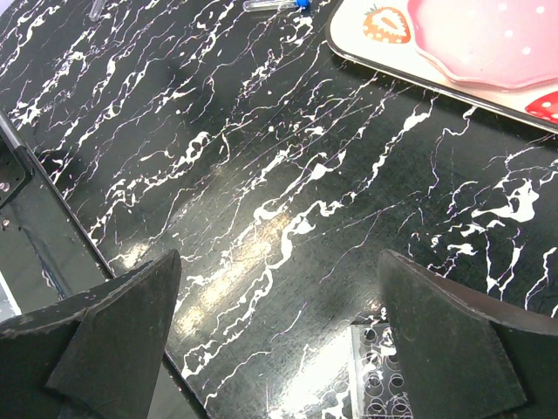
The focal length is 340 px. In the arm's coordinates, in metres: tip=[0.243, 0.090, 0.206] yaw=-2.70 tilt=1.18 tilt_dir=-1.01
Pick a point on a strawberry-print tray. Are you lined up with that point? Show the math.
Strawberry-print tray: pixel (486, 52)
Spot straight below the gripper: (335, 289)
Gap right in the picture: about 0.162 m
Gap up in the picture: about 0.219 m
Picture right, in the arm's axes = (cos(yaw), sin(yaw)) = (cos(-2.70), sin(-2.70)) = (-0.904, -0.427)
Picture up, in the arm's axes = (-sin(yaw), cos(yaw)) = (0.427, -0.904)
Move = gap right * picture right + gap up * picture up = 0.162 * (-0.904, -0.427) + 0.219 * (0.427, -0.904) = (-0.053, -0.267) m
Goal = tip + move = (0.243, 0.090) + (-0.053, -0.267) = (0.190, -0.177) m
Length of the move = sqrt((-0.053)^2 + (-0.267)^2) = 0.272 m
Lined up (within 0.02 m)? 0.272 >= 0.02, so no
